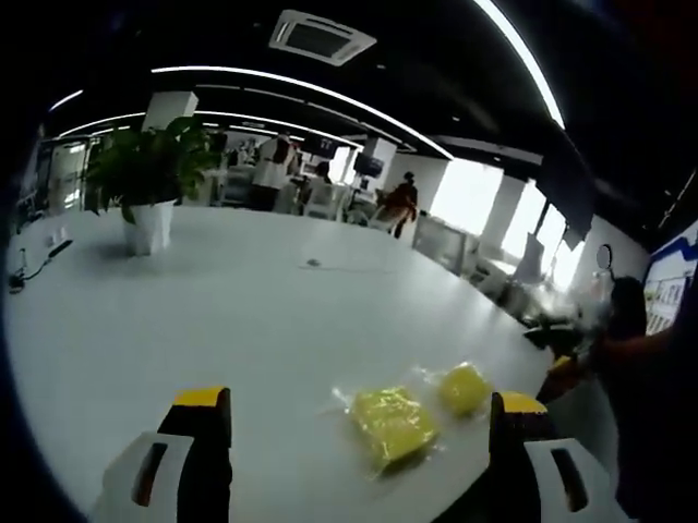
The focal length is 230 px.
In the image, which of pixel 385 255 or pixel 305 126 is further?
pixel 305 126

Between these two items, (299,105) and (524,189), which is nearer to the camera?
(524,189)

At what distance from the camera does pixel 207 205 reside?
91.84 inches

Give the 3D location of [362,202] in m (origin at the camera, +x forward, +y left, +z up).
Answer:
(3.669, -0.026, 1.357)

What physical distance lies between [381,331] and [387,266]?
39.7cm

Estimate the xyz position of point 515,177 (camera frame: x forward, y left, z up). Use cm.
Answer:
(370.4, -327.4, 227.2)

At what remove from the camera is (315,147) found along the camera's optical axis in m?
2.835

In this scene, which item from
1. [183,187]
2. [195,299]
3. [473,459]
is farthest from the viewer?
[183,187]

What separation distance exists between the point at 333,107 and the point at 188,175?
522.7 centimetres

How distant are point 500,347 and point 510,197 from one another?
4.767 meters

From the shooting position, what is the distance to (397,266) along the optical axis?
2.714 ft

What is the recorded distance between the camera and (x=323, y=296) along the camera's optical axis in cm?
47.7

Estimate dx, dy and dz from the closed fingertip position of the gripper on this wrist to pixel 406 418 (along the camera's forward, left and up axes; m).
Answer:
(0.092, -0.052, -0.096)

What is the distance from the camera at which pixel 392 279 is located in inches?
27.31

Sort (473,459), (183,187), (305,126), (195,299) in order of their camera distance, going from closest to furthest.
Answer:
(473,459) < (195,299) < (183,187) < (305,126)

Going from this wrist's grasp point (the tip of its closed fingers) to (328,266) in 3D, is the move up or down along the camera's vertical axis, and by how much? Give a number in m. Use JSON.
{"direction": "up", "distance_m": 0.098}

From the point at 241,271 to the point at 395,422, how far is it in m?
0.420

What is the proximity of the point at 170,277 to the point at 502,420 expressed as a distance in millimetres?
515

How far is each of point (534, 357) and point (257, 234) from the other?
3.094 ft

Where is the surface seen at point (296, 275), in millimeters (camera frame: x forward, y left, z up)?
(526, 152, 21)

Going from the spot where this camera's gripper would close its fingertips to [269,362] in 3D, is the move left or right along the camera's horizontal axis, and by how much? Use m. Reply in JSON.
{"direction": "left", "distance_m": 0.119}

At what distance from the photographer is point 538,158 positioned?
8.443ft

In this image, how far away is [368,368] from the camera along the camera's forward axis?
329 mm

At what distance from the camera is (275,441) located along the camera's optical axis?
18.2cm

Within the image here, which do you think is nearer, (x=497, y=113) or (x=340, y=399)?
(x=340, y=399)

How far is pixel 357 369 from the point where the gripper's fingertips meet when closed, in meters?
0.210

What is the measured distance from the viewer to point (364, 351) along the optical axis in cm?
36.3
